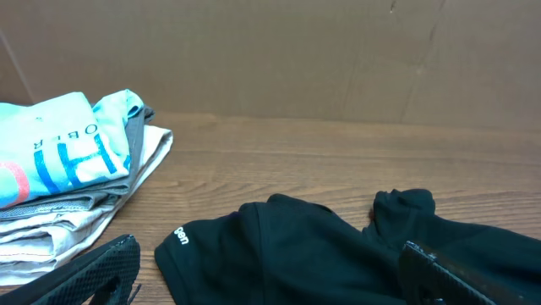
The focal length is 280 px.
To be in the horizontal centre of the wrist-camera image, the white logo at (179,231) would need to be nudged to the right.
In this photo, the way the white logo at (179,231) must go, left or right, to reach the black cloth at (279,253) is right.
